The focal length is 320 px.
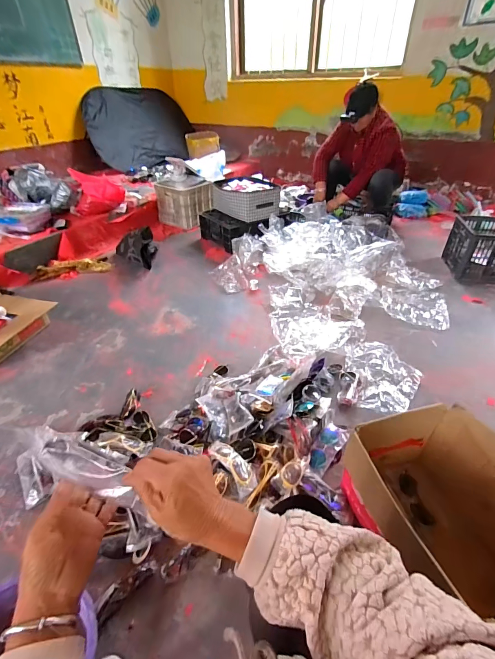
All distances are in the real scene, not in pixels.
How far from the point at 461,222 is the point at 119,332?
196.7 cm

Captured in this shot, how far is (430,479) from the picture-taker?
0.933 metres

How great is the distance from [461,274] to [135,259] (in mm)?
1957

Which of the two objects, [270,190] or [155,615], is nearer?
[155,615]

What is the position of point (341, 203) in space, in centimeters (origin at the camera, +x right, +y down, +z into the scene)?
(68.5, -91.8, 235.5)

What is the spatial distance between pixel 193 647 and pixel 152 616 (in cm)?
11.0

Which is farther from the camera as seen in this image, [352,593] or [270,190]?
[270,190]

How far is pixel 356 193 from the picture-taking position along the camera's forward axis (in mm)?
2348

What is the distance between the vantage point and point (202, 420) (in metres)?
1.058

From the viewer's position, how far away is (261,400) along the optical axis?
104.3cm

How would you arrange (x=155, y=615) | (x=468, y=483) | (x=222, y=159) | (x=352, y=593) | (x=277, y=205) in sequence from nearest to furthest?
(x=352, y=593) → (x=155, y=615) → (x=468, y=483) → (x=277, y=205) → (x=222, y=159)

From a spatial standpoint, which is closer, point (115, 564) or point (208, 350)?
point (115, 564)

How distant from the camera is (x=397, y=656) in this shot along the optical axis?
22.1cm

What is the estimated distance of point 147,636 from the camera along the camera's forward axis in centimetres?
68.8

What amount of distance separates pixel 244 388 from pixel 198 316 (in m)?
0.580

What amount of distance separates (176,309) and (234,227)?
0.825 metres

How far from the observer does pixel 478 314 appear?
1.578 meters

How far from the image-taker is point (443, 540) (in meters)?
0.879

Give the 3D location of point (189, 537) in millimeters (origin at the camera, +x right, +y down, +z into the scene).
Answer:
(-58, 209, 326)

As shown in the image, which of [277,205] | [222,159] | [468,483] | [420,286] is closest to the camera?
[468,483]

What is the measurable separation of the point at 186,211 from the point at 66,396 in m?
1.903

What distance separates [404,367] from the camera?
4.065 feet

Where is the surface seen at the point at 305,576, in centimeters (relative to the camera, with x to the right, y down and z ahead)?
(5.2, 22.2, 29.2)
